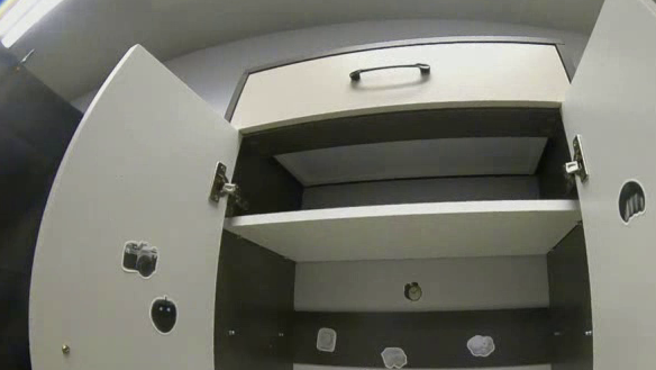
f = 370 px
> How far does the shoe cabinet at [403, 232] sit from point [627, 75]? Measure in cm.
approximately 39.8 centimeters
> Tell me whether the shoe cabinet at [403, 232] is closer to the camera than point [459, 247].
yes
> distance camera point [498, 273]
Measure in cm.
approximately 66.9 centimeters
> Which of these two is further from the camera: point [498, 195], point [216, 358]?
point [498, 195]
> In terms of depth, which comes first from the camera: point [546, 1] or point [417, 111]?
point [417, 111]
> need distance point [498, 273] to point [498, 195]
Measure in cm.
approximately 19.2 centimeters
